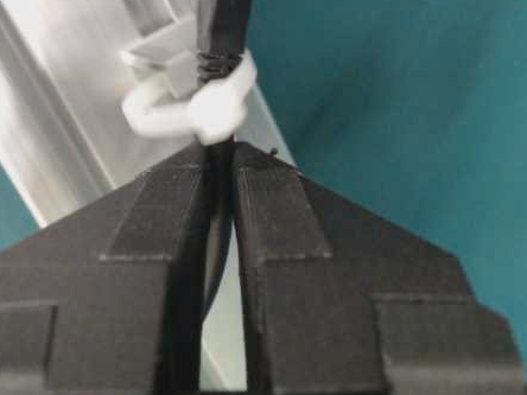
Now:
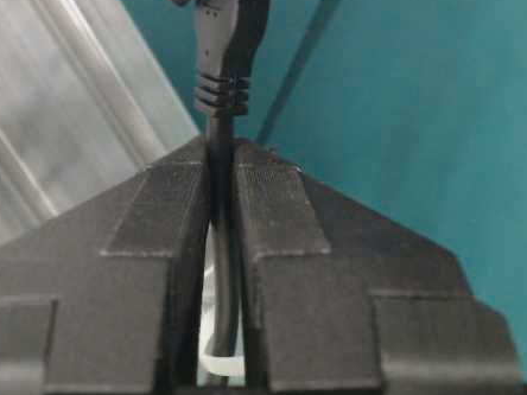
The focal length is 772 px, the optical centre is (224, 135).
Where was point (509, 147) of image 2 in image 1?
out of view
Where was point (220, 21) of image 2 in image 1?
moved
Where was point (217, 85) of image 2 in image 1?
moved
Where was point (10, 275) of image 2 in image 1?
on the gripper
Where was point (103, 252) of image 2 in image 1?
on the gripper
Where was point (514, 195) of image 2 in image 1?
out of view
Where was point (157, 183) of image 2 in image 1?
on the gripper
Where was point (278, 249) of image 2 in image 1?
on the gripper
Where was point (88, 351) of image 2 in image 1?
on the gripper
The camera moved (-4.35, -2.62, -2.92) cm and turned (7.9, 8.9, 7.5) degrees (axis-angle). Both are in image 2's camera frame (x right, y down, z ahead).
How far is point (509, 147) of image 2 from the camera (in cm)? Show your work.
Match in image 1: out of view, so can't triangulate
Depth ≈ 27.7 cm
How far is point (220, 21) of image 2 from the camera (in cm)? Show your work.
Match in image 1: it moved, so can't triangulate
Depth ≈ 12.9 cm
